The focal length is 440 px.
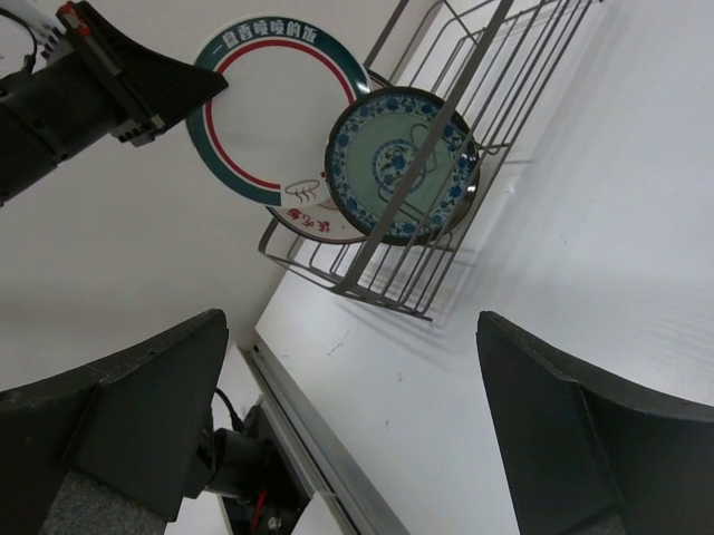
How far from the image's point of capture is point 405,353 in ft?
1.322

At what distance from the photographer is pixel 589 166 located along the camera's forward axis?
0.341m

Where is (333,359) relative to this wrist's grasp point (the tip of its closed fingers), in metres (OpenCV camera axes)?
(-0.032, 0.089, 0.346)

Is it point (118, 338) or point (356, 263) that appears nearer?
point (356, 263)

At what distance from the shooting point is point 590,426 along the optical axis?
7.3cm

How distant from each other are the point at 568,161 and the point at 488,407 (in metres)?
0.211

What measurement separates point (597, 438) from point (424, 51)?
77.5 centimetres

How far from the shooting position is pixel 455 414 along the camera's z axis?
0.326m

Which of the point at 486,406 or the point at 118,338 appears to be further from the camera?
the point at 118,338

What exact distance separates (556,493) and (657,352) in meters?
0.196

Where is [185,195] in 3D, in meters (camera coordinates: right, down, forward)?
(-0.277, -0.105, 0.667)

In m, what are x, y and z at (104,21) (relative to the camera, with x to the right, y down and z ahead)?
(-0.191, -0.176, 0.315)

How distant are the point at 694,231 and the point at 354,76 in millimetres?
311

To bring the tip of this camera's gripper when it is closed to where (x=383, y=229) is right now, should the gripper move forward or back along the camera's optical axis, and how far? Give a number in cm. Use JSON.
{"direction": "forward", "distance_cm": 17.0}

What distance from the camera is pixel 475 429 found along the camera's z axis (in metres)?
0.306

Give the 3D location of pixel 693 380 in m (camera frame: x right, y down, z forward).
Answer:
(0.166, 0.059, 0.220)

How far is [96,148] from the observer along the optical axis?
0.606 meters

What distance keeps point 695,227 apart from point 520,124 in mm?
214

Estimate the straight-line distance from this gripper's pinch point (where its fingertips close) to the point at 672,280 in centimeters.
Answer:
21.0

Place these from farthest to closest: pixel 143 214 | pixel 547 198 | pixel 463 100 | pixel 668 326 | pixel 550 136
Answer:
pixel 143 214, pixel 463 100, pixel 550 136, pixel 547 198, pixel 668 326

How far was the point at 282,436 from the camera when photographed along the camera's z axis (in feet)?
1.575

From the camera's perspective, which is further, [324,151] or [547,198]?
[324,151]

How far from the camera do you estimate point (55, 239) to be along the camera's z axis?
0.603m

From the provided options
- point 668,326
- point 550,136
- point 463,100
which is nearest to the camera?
point 668,326

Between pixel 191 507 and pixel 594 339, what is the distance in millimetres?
562

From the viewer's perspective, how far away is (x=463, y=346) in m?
0.354

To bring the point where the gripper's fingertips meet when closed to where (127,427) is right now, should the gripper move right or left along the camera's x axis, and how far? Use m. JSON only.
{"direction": "left", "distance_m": 0.043}
